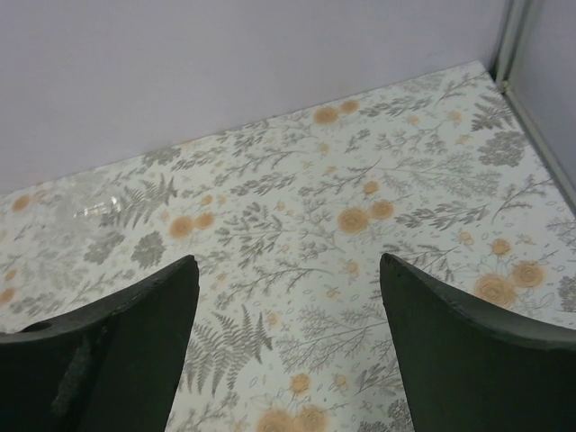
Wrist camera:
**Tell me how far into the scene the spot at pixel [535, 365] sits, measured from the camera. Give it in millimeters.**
54

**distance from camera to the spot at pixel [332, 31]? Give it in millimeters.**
487

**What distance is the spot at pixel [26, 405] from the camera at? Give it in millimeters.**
57

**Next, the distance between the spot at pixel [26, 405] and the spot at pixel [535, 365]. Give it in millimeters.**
82

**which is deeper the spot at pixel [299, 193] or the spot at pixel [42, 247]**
spot at pixel [42, 247]

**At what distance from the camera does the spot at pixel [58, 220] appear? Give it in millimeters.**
629

